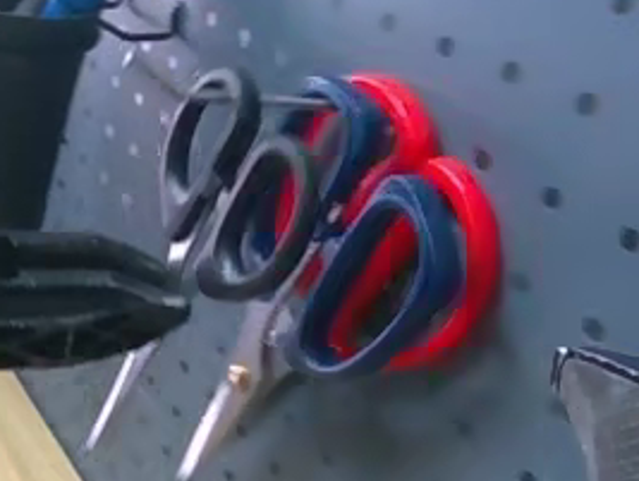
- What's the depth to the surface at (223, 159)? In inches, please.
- The camera is 11 in from the surface at (223, 159).
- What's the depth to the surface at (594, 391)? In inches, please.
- The camera is 4 in from the surface at (594, 391).
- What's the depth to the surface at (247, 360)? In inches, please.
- The camera is 13 in from the surface at (247, 360).
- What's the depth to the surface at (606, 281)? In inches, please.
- The camera is 9 in from the surface at (606, 281).
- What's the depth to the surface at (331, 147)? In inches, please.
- The camera is 11 in from the surface at (331, 147).
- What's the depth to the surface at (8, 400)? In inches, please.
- The camera is 22 in from the surface at (8, 400).
